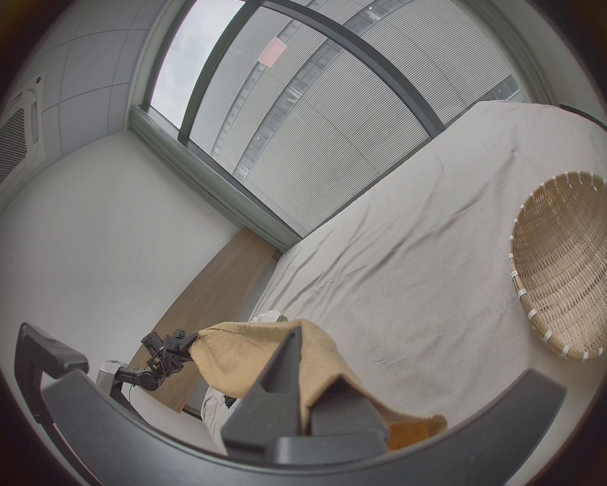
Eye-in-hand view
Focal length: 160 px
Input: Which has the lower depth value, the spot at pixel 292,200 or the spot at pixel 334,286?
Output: The spot at pixel 334,286.
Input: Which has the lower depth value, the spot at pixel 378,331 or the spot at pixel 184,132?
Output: The spot at pixel 378,331.
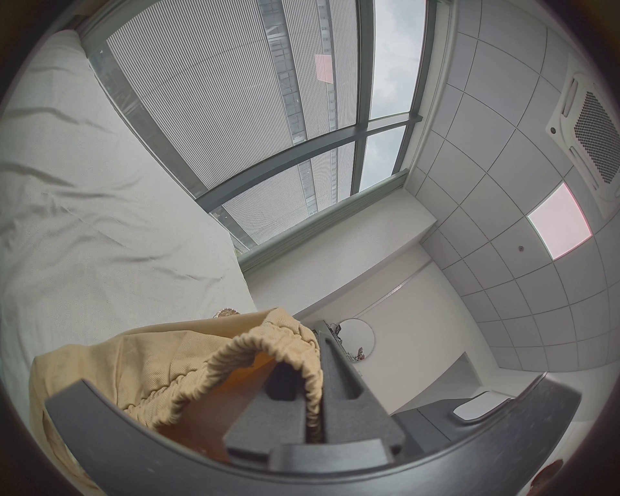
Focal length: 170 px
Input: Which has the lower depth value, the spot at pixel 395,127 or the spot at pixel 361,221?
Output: The spot at pixel 395,127.
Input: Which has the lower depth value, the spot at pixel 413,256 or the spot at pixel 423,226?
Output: The spot at pixel 423,226.
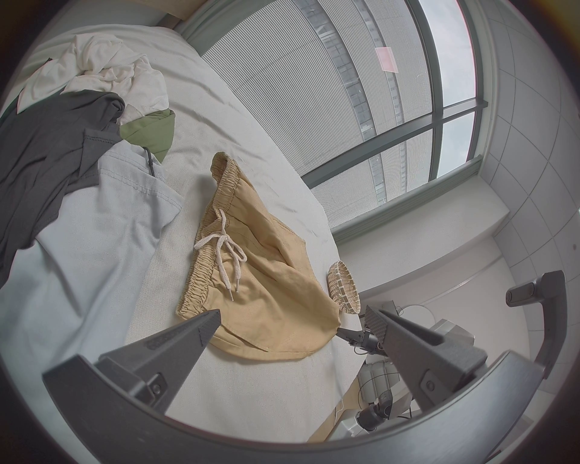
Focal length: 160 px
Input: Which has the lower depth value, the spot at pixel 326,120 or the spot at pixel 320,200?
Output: The spot at pixel 326,120.
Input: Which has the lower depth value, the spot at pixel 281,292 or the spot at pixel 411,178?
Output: The spot at pixel 281,292.
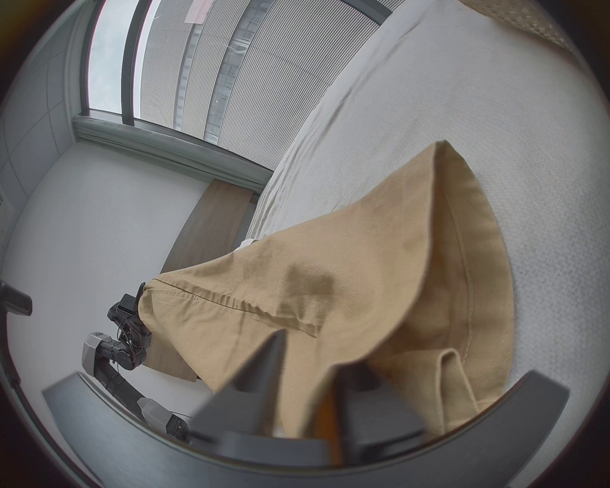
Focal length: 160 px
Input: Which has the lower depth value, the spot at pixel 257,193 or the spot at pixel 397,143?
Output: The spot at pixel 397,143.
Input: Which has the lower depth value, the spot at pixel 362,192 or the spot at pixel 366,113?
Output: The spot at pixel 362,192.
